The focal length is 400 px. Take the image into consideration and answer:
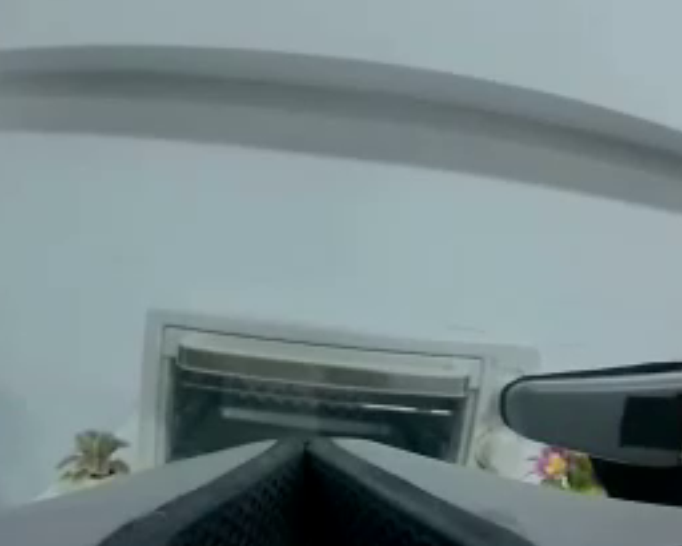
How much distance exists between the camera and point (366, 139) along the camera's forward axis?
866 millimetres

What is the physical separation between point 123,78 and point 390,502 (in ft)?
3.375

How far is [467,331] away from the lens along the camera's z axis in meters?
0.897

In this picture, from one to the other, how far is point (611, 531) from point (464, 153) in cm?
92.1

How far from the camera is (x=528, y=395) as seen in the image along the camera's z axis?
6.49 inches

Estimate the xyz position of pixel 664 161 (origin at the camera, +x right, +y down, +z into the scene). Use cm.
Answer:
(90.8, -29.2, 95.4)

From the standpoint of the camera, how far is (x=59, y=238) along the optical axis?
0.799 meters

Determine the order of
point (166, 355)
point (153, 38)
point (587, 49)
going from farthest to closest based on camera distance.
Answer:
point (587, 49)
point (153, 38)
point (166, 355)

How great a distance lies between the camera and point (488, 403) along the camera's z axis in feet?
1.380

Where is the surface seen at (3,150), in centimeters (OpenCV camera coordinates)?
(-83.9, -30.0, 77.4)

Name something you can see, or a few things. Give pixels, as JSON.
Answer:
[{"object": "oven", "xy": [321, 398]}]

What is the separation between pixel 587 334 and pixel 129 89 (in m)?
1.255

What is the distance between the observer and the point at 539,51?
742 millimetres

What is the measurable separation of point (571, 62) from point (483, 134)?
9.90 inches

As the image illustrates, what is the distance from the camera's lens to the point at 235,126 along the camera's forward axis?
83.6 cm

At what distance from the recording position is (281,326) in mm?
398

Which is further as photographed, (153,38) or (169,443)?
(153,38)

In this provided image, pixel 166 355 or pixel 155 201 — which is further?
pixel 155 201
